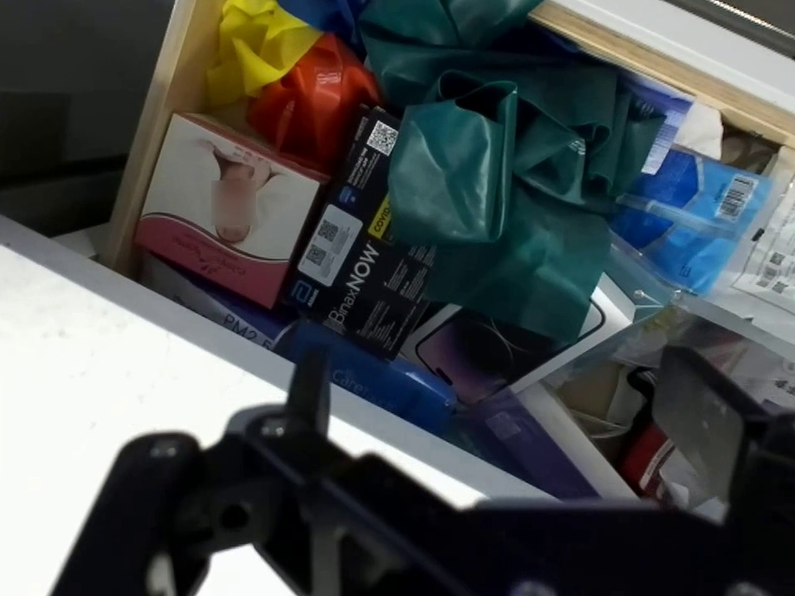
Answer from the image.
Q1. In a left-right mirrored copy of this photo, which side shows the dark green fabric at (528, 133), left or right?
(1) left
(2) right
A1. (1) left

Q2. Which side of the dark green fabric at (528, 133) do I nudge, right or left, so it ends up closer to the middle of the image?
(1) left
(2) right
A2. (2) right

